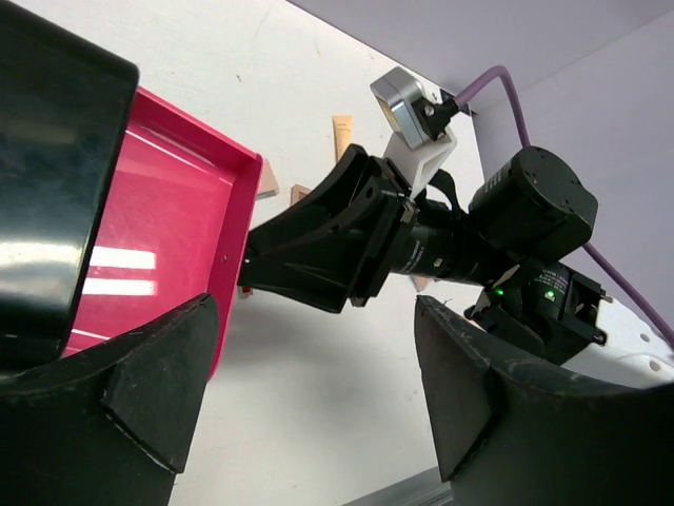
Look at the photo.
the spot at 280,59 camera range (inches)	22.9
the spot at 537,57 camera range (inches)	32.0
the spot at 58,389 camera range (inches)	2.6
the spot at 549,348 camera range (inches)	11.6
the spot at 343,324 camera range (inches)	21.5
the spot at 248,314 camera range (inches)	18.1
